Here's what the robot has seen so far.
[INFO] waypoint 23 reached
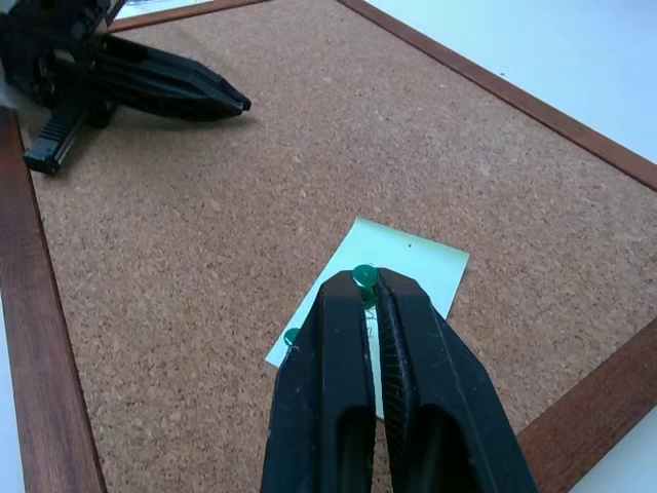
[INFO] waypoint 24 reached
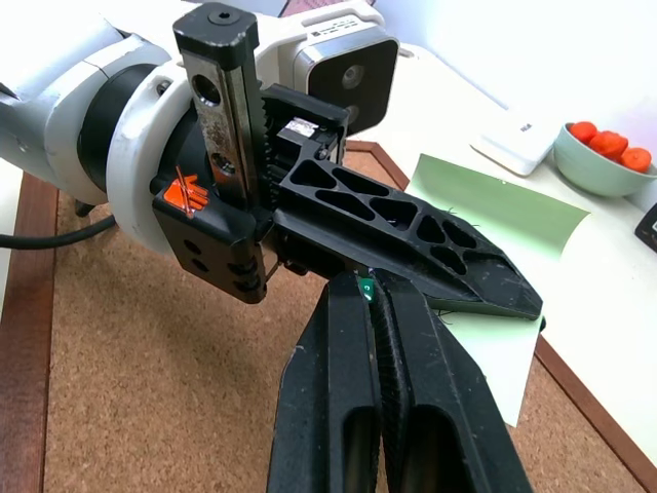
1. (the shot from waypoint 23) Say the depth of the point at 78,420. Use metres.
0.124
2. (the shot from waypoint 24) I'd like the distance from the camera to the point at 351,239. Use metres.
0.105
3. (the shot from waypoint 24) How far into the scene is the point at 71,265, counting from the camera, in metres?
0.200
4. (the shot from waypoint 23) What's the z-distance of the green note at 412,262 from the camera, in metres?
0.168
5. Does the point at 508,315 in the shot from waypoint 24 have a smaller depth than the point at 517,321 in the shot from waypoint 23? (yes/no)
Yes.
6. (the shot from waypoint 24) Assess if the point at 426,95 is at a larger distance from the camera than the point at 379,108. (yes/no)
Yes.
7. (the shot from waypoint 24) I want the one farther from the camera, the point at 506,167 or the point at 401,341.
point at 506,167
